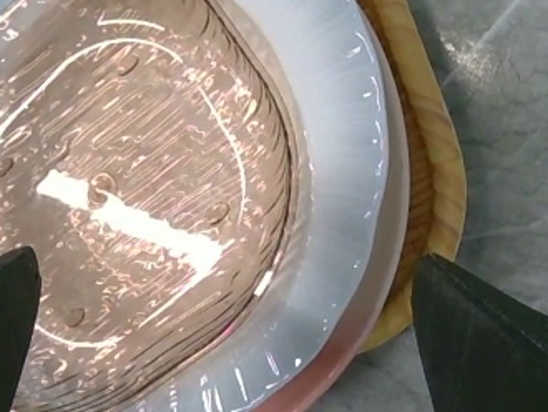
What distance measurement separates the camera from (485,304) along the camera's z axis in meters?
0.110

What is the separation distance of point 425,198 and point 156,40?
10.4 centimetres

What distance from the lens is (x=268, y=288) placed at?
7.45 inches

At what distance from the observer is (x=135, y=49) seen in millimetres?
225

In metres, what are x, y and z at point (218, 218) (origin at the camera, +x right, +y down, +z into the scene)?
(-0.017, 0.004, 0.203)

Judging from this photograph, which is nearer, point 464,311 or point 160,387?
point 464,311

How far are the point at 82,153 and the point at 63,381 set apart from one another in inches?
3.11

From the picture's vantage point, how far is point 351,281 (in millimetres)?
177

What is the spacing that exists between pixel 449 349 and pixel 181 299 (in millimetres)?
102

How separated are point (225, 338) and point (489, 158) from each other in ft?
0.359

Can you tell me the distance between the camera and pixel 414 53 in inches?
8.37

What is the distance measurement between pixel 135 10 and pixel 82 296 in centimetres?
10.1

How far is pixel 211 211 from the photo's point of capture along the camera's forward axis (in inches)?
8.05

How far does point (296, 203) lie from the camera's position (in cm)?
18.6

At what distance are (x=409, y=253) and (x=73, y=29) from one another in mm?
143

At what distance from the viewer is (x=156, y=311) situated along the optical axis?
209 mm

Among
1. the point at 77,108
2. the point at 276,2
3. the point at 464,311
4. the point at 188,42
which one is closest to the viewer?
the point at 464,311

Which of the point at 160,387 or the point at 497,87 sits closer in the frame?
the point at 160,387

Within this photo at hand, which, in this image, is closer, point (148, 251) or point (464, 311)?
point (464, 311)

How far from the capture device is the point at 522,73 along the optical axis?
0.221 meters

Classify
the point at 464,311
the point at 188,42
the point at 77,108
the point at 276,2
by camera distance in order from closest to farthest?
the point at 464,311, the point at 276,2, the point at 188,42, the point at 77,108

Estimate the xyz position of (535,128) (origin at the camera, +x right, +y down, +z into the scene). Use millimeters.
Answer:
(87, -26, 220)

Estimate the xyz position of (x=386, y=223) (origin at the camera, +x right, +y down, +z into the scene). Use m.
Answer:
(0.032, 0.005, 0.188)
